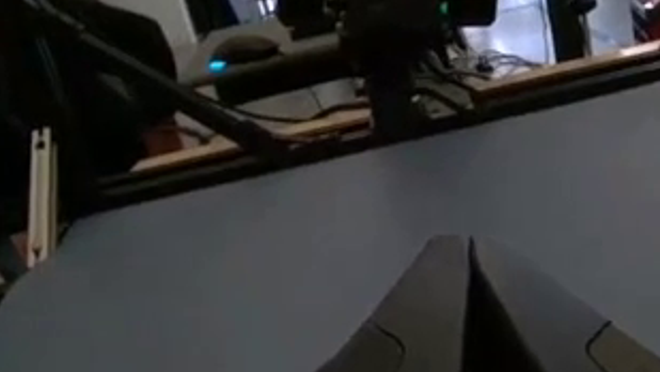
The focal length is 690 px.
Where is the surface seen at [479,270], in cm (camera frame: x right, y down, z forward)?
(2.0, 1.1, 9.0)

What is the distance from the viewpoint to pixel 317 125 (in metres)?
0.86

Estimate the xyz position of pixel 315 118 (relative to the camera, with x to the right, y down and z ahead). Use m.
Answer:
(-0.017, -0.090, 0.927)

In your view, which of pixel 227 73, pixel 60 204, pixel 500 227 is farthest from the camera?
pixel 227 73

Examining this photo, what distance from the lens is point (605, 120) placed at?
65.4 centimetres

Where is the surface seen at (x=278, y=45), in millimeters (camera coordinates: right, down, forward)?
(-78, -222, 1106)

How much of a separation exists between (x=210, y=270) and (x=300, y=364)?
0.592 ft

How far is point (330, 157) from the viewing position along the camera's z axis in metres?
0.77

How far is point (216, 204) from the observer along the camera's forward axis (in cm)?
72.8

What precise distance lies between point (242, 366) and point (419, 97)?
0.40 metres

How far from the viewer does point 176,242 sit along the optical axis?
656 mm

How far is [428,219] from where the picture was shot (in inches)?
22.12

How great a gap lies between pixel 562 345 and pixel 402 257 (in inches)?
17.61

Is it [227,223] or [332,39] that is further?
[332,39]

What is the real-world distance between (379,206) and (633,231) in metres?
0.22

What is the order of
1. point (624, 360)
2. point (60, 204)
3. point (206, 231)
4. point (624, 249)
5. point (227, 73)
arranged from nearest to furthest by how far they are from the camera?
point (624, 360), point (624, 249), point (206, 231), point (60, 204), point (227, 73)

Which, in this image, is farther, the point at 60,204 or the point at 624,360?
the point at 60,204

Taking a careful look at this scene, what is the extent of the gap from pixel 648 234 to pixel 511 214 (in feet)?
0.36

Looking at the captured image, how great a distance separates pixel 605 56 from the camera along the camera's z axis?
32.24 inches

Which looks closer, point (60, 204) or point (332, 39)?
point (60, 204)

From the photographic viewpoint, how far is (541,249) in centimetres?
47.2

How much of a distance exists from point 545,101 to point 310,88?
1.493 ft

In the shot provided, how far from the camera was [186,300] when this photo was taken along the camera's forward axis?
1.790 feet
